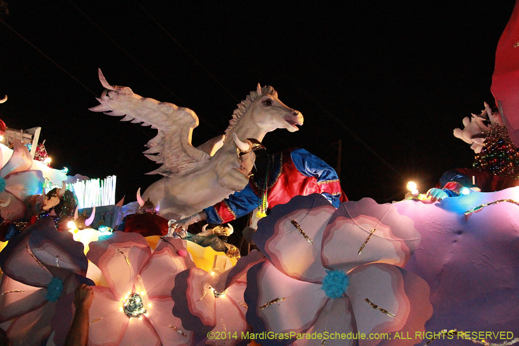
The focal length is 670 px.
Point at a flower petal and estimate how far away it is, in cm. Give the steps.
Location: (364, 236)
Edges: (322, 241), (417, 230)
Span in the image = sqrt((417 - 322)^2 + (241 - 230)^2) = 96 px
True span: about 52.2 cm
Depth = focal length * true span / span in the image = 670 * 52.2 / 96 = 364.3 cm
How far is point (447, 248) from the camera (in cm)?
365.8
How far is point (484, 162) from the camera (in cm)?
462.3
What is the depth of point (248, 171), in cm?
545.2
